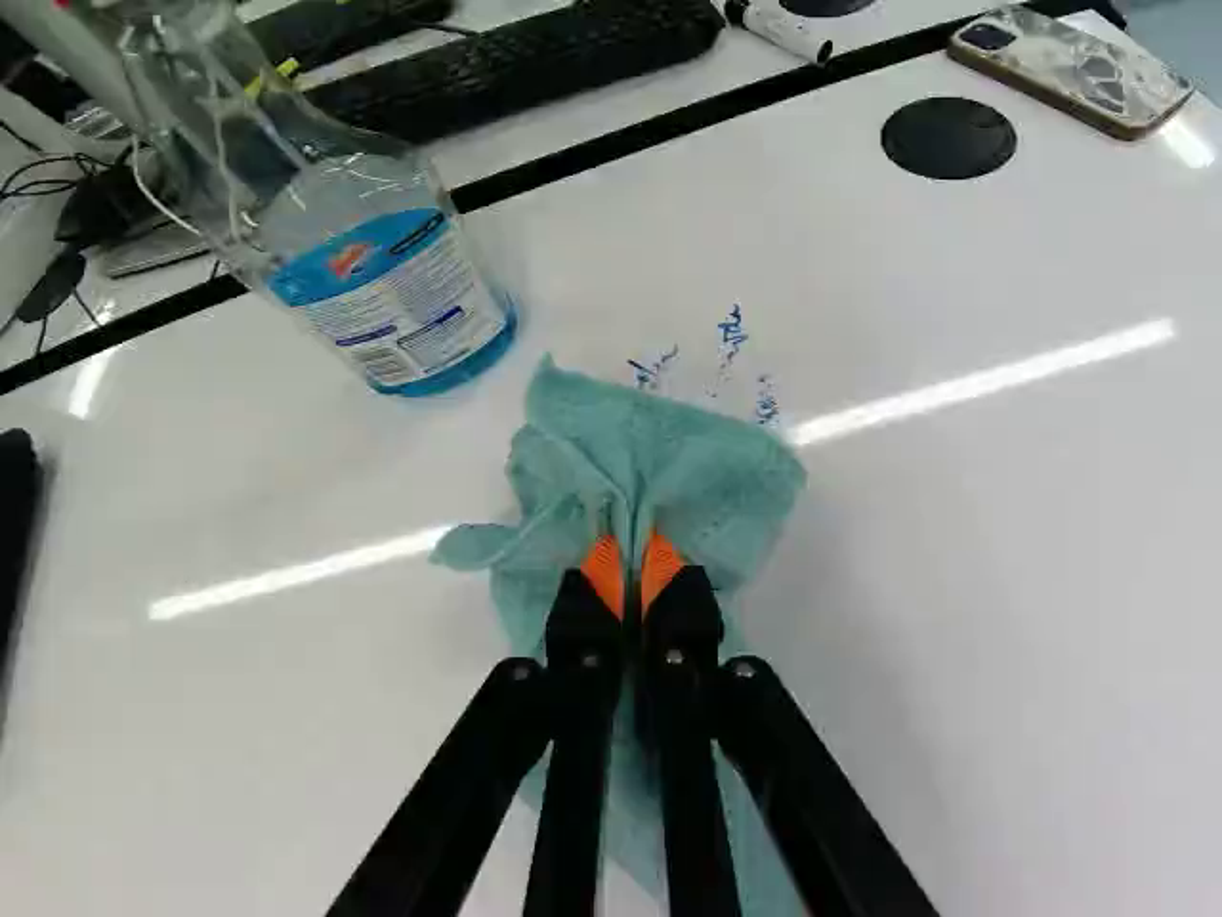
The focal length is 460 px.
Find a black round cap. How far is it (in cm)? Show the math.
Pixel: (949, 140)
Endpoints: (881, 138), (1016, 138)
Apparent size = 1016 − 881 = 135 px
Physical size ≈ 9.1 cm
Distance from the camera = focal length × physical size ÷ apparent size = 460 × 9.1 ÷ 135 = 31.0 cm
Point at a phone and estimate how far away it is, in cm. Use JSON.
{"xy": [1074, 71], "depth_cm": 31.5}
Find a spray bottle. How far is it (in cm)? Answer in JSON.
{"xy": [403, 287], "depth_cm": 24.3}
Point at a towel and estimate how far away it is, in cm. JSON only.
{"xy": [669, 461], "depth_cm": 15.8}
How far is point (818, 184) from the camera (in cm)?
33.1
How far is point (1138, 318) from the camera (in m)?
0.25
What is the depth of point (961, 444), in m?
0.25
